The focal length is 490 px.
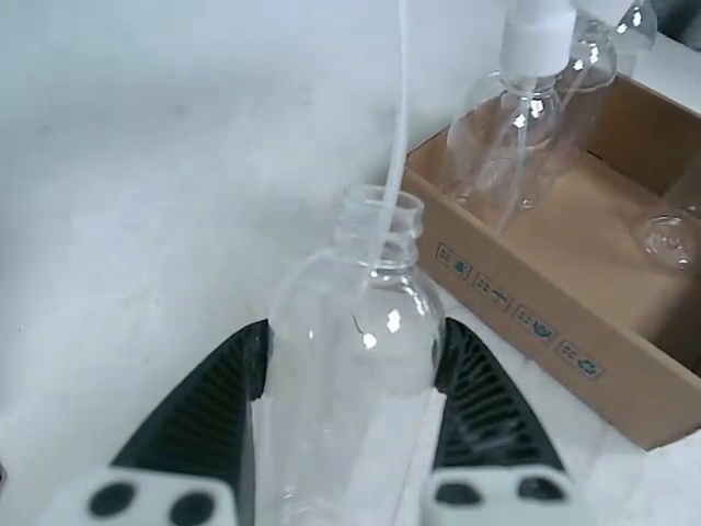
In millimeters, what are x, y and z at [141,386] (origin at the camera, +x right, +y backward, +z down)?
(-93, -210, 52)

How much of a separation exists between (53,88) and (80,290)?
0.17 metres

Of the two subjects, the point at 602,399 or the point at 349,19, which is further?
the point at 349,19

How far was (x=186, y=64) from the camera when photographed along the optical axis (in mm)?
343

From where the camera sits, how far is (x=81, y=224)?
25.7 centimetres

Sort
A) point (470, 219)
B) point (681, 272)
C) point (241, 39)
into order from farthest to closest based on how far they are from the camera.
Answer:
point (241, 39) > point (681, 272) > point (470, 219)

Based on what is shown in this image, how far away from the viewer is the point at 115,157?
0.939ft

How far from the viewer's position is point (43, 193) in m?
0.27

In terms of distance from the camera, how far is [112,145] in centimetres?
29.2

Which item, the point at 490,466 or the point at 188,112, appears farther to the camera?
the point at 188,112

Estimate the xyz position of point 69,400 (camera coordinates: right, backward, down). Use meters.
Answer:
(-0.120, -0.204, 0.056)

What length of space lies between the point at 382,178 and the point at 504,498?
9.36 inches

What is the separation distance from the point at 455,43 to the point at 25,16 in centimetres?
32.5

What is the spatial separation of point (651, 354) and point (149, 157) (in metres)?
0.27

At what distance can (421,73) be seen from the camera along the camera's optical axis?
357 mm

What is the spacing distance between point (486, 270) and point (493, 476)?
0.14m

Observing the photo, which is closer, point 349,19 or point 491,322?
point 491,322

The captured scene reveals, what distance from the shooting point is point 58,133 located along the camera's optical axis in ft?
0.97

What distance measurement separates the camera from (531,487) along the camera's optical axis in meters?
0.08

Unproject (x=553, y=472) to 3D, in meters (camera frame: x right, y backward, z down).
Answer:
(0.031, -0.079, 0.033)

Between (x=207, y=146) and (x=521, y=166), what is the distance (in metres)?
0.19

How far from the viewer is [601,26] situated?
19.3 cm

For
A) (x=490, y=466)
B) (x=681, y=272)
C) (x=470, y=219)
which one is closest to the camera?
(x=490, y=466)
